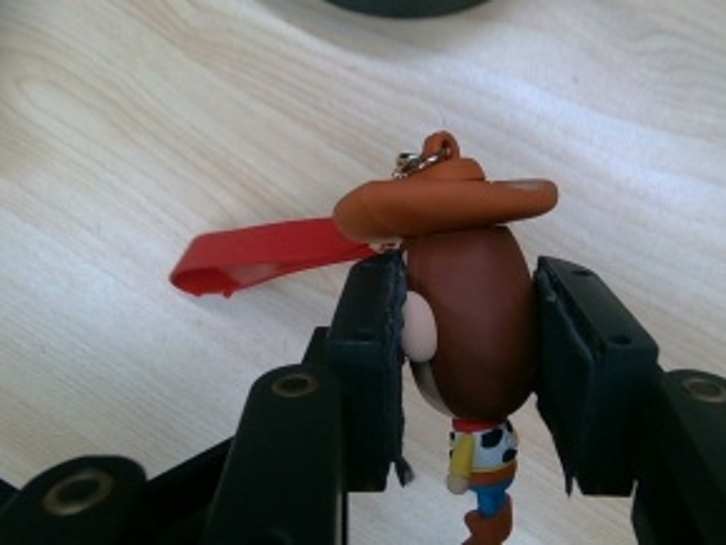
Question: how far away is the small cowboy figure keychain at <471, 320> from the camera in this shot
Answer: 0.091 meters.

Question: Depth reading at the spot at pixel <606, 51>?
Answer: 0.211 meters.

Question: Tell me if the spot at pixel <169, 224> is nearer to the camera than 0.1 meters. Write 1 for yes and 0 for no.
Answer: 0

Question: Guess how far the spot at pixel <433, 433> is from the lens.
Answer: 0.215 meters.

